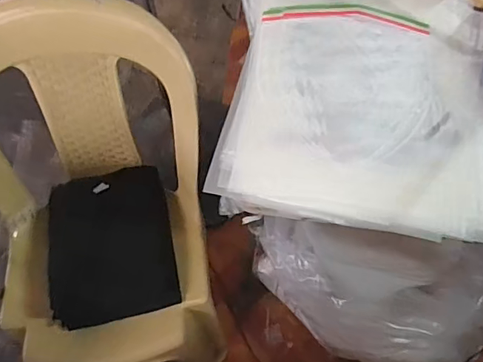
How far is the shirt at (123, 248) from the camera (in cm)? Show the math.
Edges: (113, 171), (112, 322)
Actual size ≈ 29.4 cm
Size in the image = √((113 − 112)² + (322 − 171)²) = 151 px
Focal length ≈ 470 px
Distance from the camera = focal length × actual size / size in the image = 470 × 29.4 / 151 = 91.5 cm
